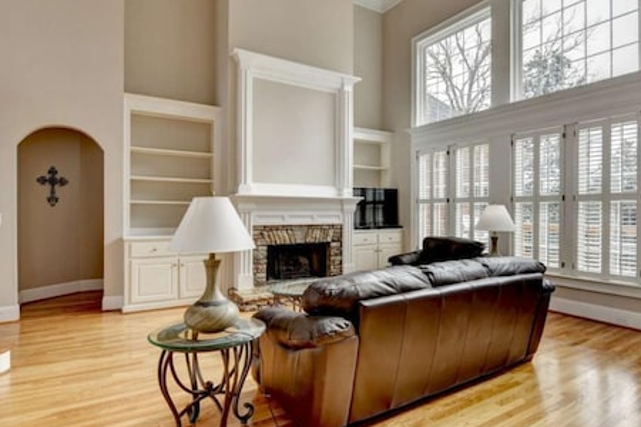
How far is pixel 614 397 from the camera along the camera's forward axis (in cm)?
255

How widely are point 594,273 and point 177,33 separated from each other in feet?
21.3

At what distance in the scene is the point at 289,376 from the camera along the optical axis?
234 cm

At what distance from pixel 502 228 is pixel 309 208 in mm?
2876

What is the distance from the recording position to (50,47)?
513cm

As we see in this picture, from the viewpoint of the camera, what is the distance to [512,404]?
254cm

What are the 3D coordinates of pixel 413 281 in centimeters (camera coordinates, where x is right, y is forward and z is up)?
(58, 243, -41)

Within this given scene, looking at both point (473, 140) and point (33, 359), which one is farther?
point (473, 140)

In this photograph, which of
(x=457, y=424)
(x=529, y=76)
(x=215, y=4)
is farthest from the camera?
(x=215, y=4)

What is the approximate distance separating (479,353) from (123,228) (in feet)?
14.9

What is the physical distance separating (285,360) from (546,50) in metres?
5.21

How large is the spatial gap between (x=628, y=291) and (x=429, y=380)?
3090 millimetres

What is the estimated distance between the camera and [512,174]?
537 centimetres

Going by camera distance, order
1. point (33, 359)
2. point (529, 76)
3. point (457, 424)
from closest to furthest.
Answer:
point (457, 424), point (33, 359), point (529, 76)

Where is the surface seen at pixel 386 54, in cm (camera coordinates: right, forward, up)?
(138, 810, 322)

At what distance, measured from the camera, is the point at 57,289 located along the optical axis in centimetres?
638

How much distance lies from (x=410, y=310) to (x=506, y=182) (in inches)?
153

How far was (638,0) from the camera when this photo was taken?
13.5 feet

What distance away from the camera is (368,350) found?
2239mm

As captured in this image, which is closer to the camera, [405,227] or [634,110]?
[634,110]

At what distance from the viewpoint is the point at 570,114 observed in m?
4.65

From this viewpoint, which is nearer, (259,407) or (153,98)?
(259,407)

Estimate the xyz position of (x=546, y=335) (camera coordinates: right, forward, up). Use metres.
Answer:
(2.34, 3.96, -1.25)
